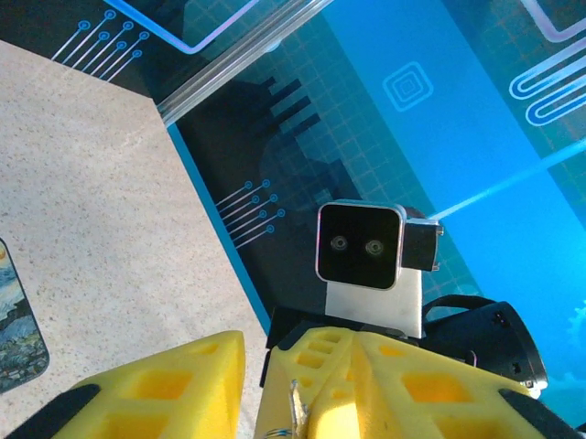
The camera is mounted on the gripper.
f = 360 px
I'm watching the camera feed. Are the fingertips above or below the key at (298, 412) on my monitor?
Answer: above
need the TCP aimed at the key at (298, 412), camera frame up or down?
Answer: down
